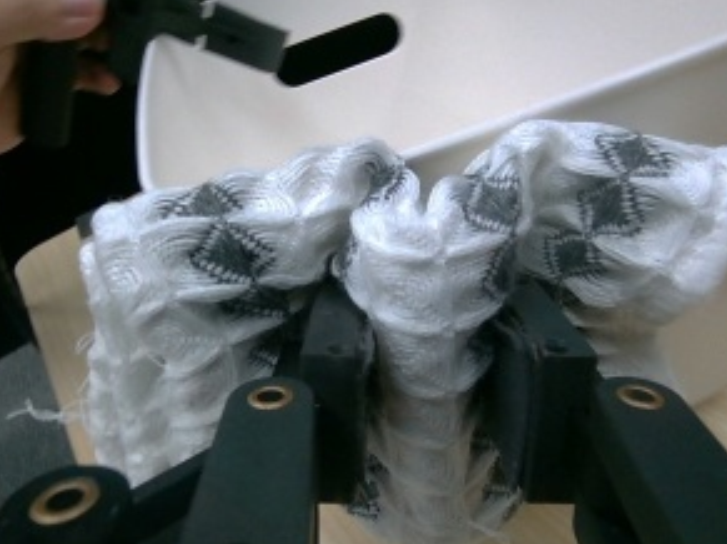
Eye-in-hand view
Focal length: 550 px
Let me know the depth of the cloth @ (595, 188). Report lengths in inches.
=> Seen from the camera, the cloth @ (595, 188) lies at a depth of 3.4 inches.
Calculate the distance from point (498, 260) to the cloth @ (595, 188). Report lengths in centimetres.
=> The distance of point (498, 260) from the cloth @ (595, 188) is about 2.2 centimetres.
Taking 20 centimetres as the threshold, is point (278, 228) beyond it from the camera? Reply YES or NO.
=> NO
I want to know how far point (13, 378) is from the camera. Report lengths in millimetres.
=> Point (13, 378) has a depth from the camera of 1271 millimetres.
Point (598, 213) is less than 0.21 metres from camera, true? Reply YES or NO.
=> YES
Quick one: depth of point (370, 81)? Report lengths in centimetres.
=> In camera coordinates, point (370, 81) has a depth of 30.4 centimetres.
